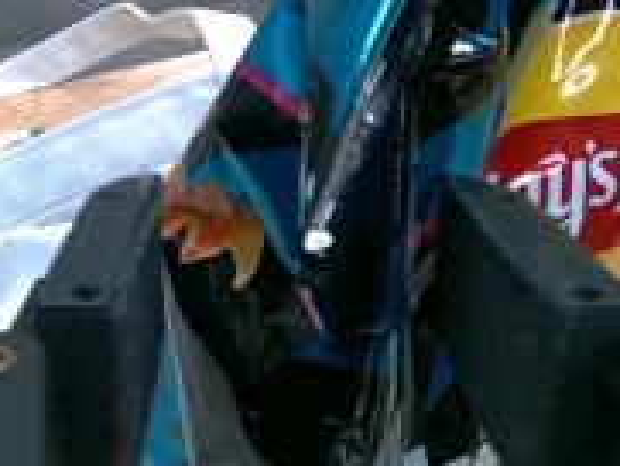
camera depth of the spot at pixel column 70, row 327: 7.3 cm.
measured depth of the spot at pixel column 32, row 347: 6.7 cm.
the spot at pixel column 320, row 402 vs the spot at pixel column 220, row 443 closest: The spot at pixel column 320, row 402.
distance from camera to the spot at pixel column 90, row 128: 26.4 cm.
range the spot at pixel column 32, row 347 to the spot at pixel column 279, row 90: 4.7 cm.
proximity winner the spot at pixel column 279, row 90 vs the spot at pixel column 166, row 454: The spot at pixel column 279, row 90.
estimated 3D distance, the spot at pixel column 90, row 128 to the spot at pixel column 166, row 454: 14.9 cm.
